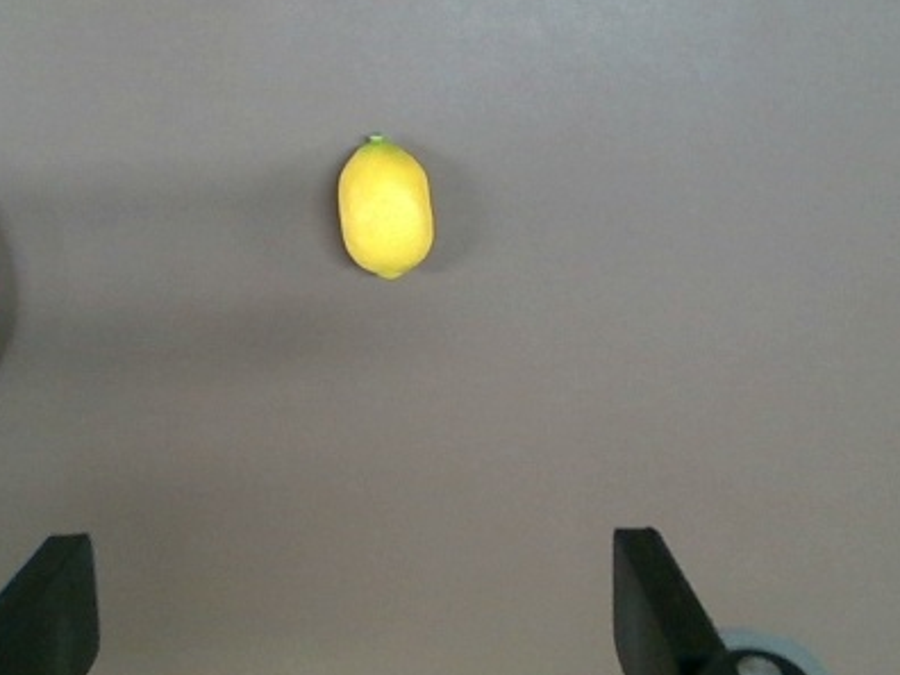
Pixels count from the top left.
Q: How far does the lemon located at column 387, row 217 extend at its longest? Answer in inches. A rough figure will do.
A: 4 inches
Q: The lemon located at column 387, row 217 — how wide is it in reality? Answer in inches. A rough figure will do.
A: 2 inches
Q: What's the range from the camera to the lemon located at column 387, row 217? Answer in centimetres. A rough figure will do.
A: 55 centimetres
